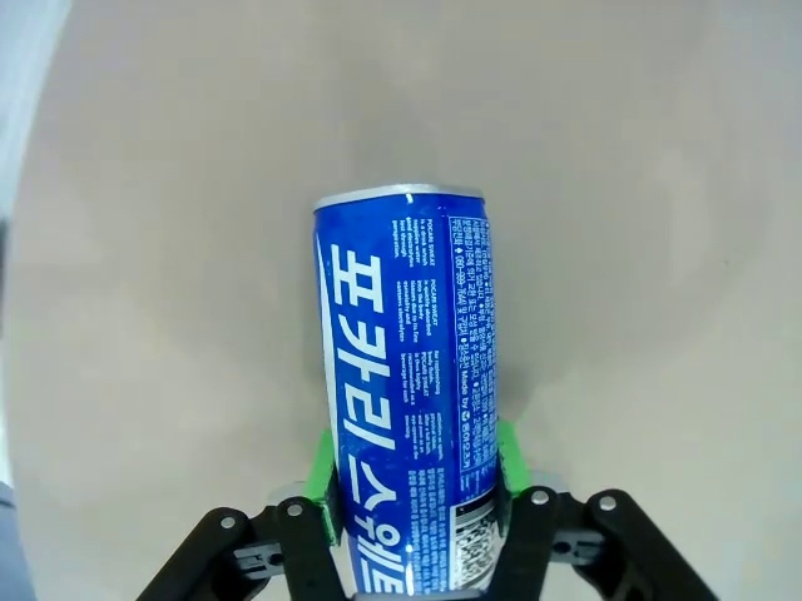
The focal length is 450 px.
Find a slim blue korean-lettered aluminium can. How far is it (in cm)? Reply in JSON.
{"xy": [402, 251], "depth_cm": 9.8}
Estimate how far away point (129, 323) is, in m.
0.157
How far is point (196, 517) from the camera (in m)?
0.165
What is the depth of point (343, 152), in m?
0.151
